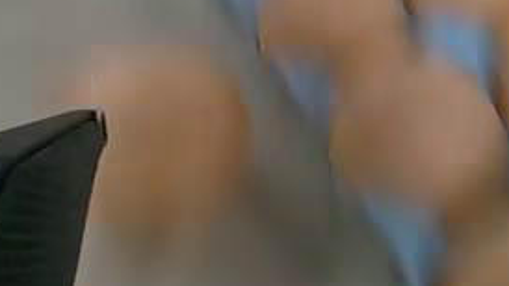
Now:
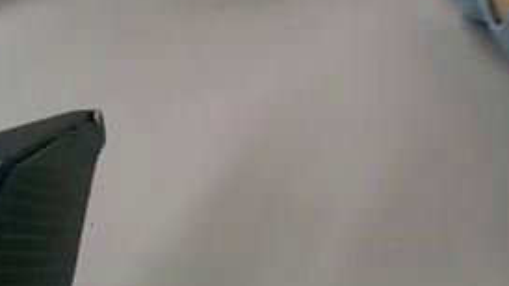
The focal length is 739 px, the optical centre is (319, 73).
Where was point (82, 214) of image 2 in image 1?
on the gripper
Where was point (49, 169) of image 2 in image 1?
on the gripper
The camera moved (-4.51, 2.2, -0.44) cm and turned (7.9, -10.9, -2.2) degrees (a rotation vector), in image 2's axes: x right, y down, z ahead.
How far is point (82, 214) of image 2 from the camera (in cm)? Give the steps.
In image 1: it moves with the camera, so can't triangulate
Depth by eye ≈ 9.5 cm
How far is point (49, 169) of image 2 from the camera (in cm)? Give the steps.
In image 1: it moves with the camera, so can't triangulate
Depth by eye ≈ 8.2 cm
